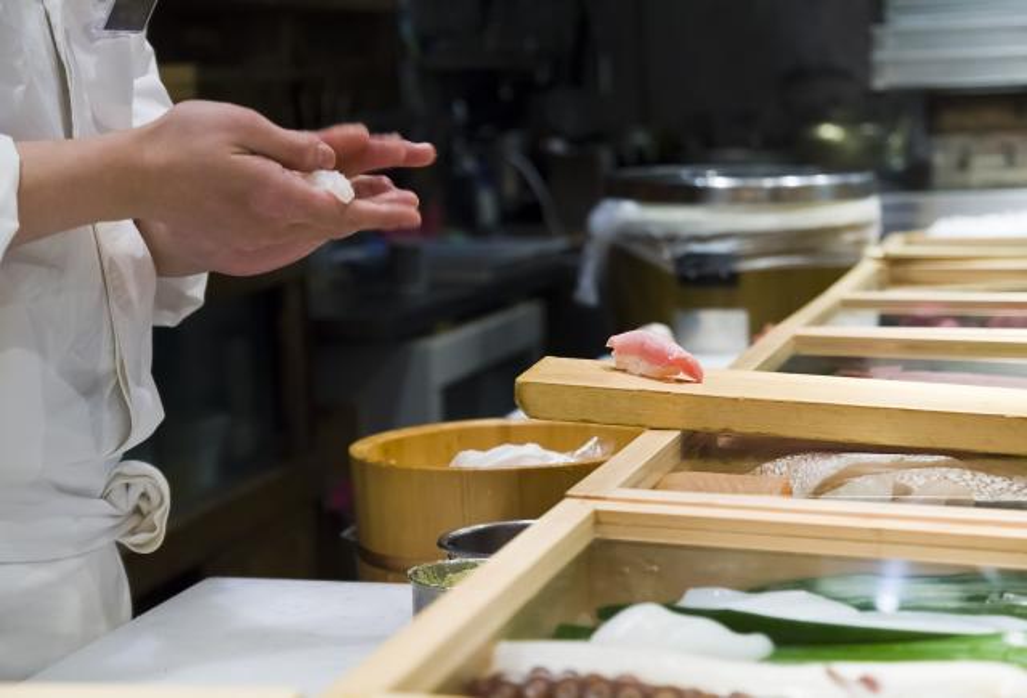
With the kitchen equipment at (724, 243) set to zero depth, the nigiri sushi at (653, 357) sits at -1.2 m.
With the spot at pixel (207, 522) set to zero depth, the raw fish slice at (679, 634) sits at -1.9 m.
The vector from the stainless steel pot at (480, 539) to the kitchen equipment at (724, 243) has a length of 1.3 m.
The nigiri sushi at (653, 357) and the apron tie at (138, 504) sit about 0.4 m from each other.
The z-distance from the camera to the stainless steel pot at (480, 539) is 1.7 m.
